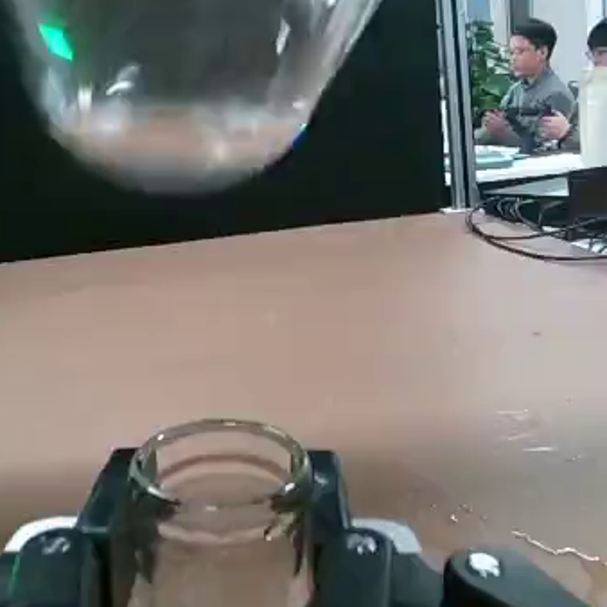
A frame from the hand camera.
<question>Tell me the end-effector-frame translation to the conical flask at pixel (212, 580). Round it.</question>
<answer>left 0 cm / down 0 cm / back 3 cm</answer>
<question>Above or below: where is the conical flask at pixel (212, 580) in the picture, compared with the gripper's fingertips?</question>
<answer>below</answer>
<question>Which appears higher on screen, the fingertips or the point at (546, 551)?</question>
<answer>the fingertips</answer>
